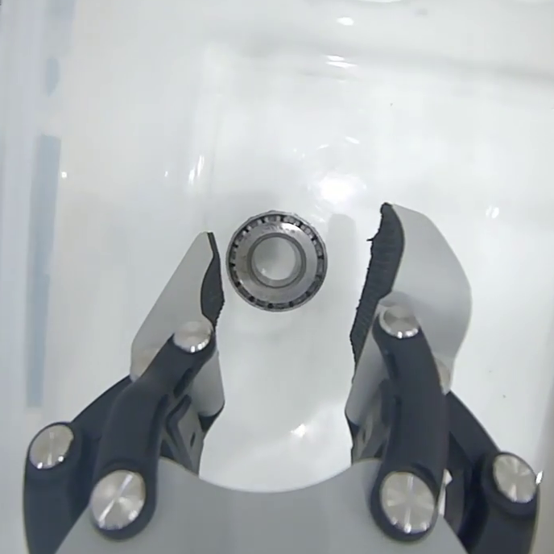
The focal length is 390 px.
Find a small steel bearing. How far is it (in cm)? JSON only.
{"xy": [278, 262], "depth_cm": 14.5}
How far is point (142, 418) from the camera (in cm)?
7.0
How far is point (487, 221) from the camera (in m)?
0.16
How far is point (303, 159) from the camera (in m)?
0.16
